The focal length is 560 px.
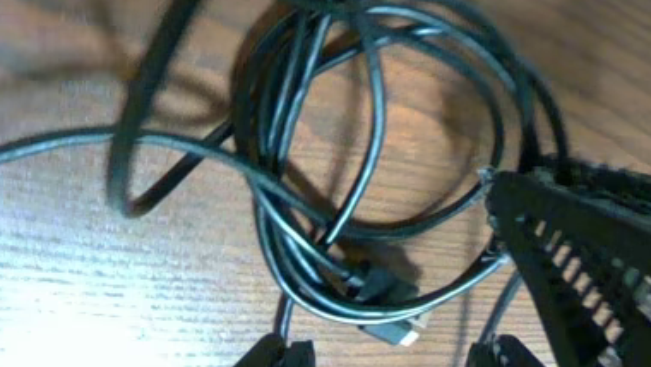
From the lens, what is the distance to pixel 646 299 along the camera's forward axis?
5.24 inches

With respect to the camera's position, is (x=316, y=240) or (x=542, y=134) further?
(x=542, y=134)

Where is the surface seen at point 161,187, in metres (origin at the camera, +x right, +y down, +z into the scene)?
(-0.050, 0.001, 0.180)

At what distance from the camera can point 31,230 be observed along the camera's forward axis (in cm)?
16.9

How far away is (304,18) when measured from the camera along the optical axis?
0.594 feet

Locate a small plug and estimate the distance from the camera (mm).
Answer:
[391, 331], 218 mm

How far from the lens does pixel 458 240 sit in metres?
0.234

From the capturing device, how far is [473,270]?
0.225m

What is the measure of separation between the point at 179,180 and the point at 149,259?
0.087ft

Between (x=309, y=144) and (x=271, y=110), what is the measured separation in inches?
0.80

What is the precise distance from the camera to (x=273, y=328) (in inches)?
8.17

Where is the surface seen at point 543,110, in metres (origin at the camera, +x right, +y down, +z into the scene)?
(0.093, -0.031, 0.227)

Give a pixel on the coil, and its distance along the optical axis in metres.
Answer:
(352, 134), 0.203 metres

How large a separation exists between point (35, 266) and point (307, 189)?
0.085 m

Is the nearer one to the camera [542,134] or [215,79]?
[215,79]

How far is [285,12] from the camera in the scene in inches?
7.22

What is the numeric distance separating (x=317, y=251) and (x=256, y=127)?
0.047 meters

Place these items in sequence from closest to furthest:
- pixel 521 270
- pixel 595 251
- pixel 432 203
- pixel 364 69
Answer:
pixel 595 251
pixel 521 270
pixel 364 69
pixel 432 203

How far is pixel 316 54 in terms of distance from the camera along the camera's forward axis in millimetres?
184
